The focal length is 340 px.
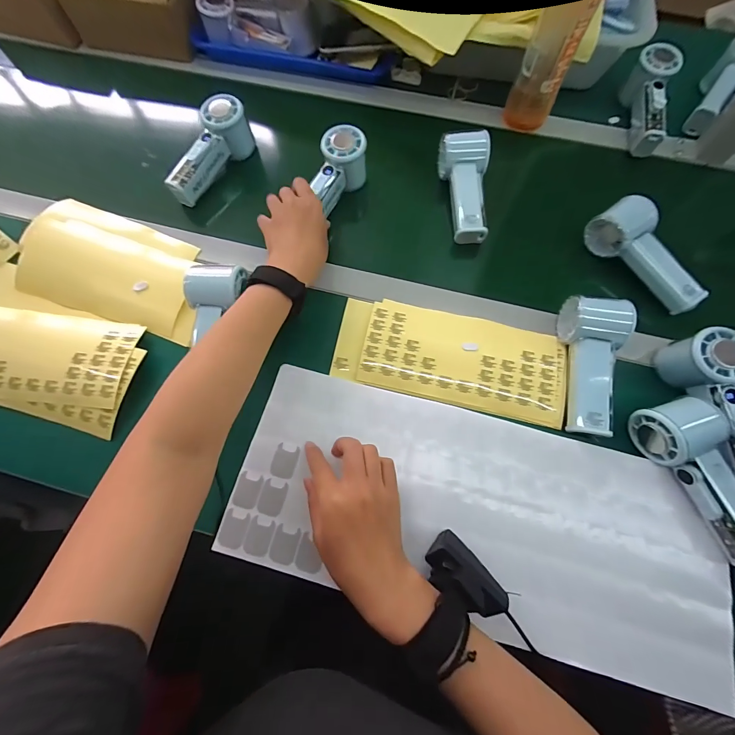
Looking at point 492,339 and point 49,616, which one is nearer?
point 49,616

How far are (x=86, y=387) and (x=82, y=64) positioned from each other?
2.443 ft

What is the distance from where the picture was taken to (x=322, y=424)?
373mm

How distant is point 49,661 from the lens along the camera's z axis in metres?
0.158

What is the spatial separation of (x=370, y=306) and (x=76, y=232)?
390 millimetres

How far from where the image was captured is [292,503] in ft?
1.135

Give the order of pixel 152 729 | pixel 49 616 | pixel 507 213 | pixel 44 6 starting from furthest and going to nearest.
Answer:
pixel 507 213
pixel 44 6
pixel 152 729
pixel 49 616

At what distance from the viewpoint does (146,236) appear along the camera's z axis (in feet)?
1.485

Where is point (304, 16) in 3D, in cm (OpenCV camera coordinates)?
(-9.8, -54.4, 53.1)

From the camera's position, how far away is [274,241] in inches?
15.27

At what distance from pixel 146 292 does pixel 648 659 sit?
639mm

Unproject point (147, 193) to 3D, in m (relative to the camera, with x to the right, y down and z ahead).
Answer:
(-0.372, -0.294, 0.579)

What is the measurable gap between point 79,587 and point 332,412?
234 millimetres

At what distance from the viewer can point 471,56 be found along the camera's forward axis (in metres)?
0.533

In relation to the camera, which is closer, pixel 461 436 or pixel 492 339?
pixel 461 436

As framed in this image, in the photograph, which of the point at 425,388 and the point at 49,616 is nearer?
the point at 49,616

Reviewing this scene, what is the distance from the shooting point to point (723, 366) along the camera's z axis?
0.340m

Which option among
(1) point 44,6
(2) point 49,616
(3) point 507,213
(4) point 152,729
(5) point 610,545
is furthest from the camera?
(3) point 507,213

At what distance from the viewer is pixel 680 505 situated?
1.123 feet

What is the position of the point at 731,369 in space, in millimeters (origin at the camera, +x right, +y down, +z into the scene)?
(359, 2, 338)

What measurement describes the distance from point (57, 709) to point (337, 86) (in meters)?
0.845

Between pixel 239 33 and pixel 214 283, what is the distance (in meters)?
0.442

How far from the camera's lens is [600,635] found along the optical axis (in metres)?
0.311
